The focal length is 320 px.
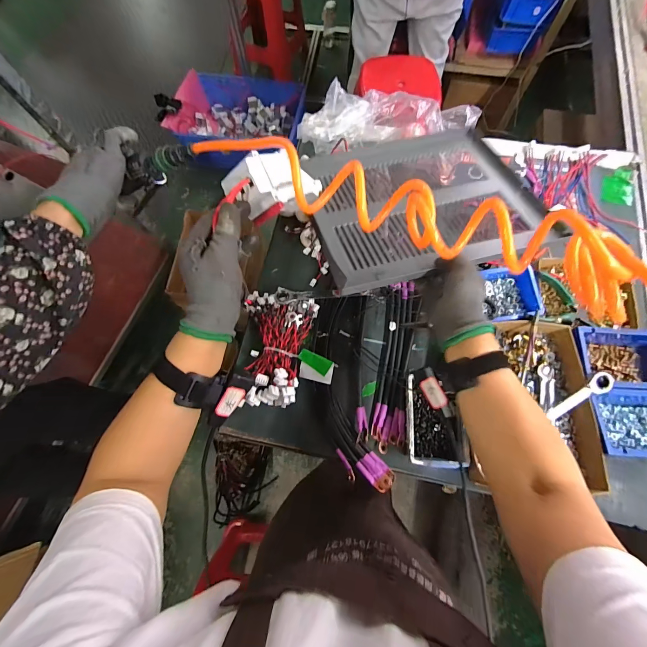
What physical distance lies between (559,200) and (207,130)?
157.2 centimetres

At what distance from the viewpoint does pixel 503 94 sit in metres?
1.425

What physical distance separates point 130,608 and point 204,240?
293 mm

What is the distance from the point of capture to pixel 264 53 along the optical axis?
173.2cm

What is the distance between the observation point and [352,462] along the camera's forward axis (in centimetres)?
53.4

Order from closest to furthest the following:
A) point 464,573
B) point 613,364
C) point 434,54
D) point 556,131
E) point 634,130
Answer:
point 613,364 < point 634,130 < point 464,573 < point 434,54 < point 556,131

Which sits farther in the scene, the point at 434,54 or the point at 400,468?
the point at 434,54

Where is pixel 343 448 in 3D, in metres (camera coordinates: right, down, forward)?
(0.034, 0.212, 0.541)

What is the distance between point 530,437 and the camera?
309mm

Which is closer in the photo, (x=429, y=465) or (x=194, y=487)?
(x=429, y=465)

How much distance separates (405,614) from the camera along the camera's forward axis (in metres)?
0.239

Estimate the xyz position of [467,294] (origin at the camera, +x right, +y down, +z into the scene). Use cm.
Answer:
(17.2, -3.5, 38.2)

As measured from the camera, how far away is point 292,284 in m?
0.685

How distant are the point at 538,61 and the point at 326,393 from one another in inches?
63.08

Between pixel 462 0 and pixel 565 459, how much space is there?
4.606 feet

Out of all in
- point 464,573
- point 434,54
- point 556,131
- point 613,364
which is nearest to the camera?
point 613,364

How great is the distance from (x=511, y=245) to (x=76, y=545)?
38.8cm

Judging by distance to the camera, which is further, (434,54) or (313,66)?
(313,66)

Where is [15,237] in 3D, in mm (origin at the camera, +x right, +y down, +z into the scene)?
(-289, -81, 299)

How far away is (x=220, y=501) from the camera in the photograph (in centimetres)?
108.3

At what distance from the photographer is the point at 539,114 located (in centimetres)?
162.2

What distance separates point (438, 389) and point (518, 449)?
0.113 metres

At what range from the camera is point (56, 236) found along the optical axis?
12.67 inches
